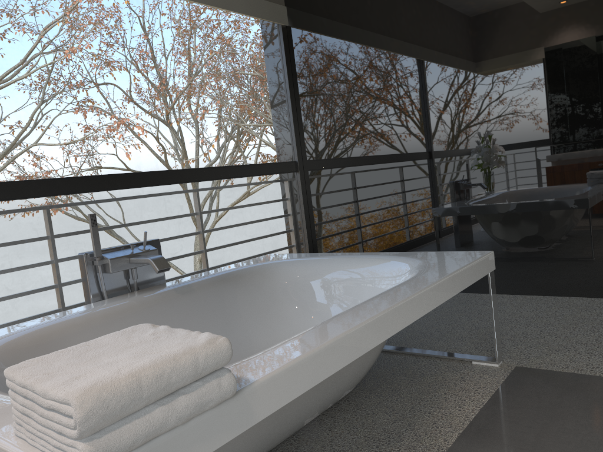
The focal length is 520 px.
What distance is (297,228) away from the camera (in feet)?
27.9

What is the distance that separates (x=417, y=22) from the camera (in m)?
3.59

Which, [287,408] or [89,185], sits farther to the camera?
[89,185]

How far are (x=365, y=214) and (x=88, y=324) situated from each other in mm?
2467

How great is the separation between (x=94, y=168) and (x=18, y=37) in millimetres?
11323

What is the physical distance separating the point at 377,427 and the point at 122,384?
1.28m

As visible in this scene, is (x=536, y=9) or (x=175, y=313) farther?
(x=536, y=9)

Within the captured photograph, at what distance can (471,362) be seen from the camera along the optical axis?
2.38m

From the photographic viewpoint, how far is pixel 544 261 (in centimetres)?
330

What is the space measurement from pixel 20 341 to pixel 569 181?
2.99 m

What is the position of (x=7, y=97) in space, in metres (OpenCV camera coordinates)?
(-2.29, -0.96, 4.06)

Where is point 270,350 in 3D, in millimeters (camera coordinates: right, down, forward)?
(-77, 322, 1294)

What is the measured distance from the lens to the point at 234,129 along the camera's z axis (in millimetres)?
20106

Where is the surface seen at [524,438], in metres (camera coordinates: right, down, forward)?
(0.72, 0.70, 1.69)

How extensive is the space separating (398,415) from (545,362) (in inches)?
30.7

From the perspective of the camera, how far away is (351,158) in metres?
4.06

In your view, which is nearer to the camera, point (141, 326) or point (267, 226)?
point (141, 326)

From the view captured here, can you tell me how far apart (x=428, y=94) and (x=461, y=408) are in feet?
7.59

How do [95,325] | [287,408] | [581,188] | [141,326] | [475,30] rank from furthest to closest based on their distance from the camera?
[475,30] → [581,188] → [95,325] → [287,408] → [141,326]

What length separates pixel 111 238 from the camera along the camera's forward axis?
4.31 m

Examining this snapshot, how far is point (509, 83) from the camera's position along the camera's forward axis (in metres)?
3.28

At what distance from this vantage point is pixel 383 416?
1.96 m

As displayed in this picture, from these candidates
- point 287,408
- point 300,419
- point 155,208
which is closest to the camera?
point 287,408
